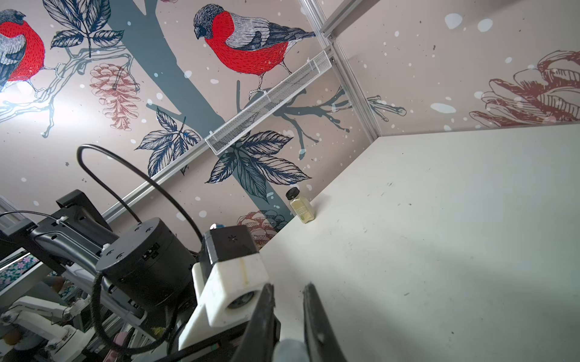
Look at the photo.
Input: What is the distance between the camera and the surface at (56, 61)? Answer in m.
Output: Seen from the camera, the surface at (56, 61) lies at a depth of 0.518 meters.
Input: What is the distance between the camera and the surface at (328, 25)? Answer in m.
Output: Seen from the camera, the surface at (328, 25) lies at a depth of 0.668 meters.
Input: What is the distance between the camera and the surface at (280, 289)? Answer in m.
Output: Seen from the camera, the surface at (280, 289) lies at a depth of 0.483 meters.
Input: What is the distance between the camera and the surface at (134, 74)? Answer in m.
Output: Seen from the camera, the surface at (134, 74) lies at a depth of 0.575 meters.
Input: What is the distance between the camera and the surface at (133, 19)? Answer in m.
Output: Seen from the camera, the surface at (133, 19) lies at a depth of 0.560 meters.
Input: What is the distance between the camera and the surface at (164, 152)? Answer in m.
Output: Seen from the camera, the surface at (164, 152) lies at a depth of 0.622 meters.
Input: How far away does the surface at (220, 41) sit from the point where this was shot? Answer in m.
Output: The camera sees the surface at (220, 41) at a depth of 0.636 meters.
